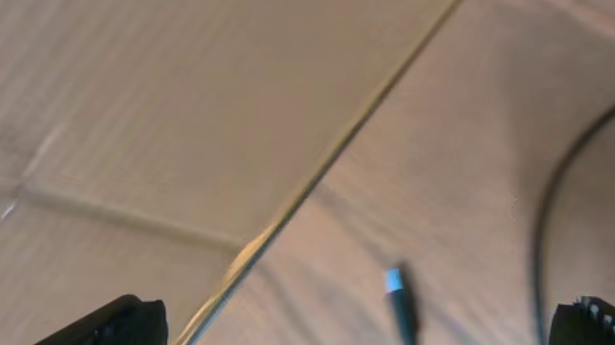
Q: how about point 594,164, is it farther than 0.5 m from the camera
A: no
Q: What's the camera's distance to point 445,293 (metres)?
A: approx. 0.270 m
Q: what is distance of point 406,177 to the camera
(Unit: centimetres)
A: approx. 31.0 cm
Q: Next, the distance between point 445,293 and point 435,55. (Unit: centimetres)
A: approx. 16.8 cm
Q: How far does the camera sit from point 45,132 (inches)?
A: approx. 9.5 in
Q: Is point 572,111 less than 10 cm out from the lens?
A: no
